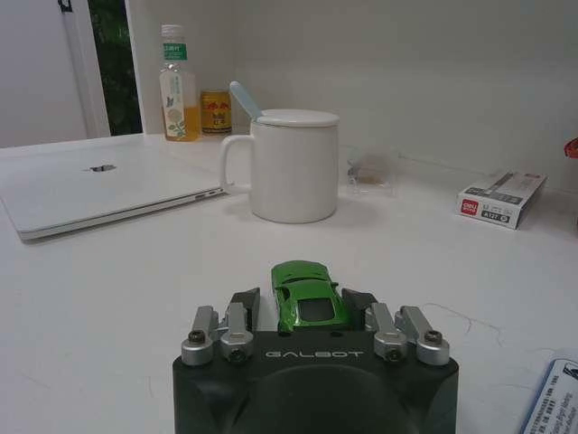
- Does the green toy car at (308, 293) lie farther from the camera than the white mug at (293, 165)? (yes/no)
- no
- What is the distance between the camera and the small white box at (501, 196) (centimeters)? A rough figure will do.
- 35 centimeters
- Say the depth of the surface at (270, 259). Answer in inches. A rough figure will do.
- 11 inches
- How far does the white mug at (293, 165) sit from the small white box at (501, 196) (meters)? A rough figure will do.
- 0.21 meters
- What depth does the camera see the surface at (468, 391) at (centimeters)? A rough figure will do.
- 16 centimeters
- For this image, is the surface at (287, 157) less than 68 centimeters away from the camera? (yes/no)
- yes
